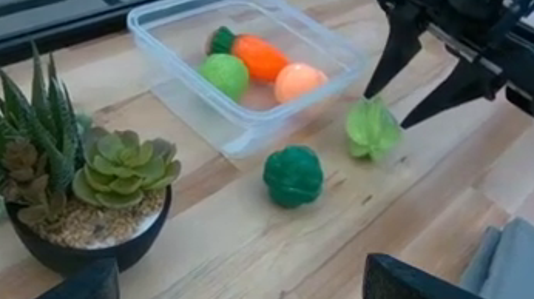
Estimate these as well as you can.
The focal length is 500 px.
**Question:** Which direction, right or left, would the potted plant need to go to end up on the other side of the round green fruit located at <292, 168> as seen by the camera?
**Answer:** Right.

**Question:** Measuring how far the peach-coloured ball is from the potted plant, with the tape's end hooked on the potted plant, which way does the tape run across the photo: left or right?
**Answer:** Right.

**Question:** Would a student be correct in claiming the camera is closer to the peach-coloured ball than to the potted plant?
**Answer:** No.

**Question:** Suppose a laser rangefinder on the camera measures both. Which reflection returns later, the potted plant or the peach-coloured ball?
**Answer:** The peach-coloured ball.

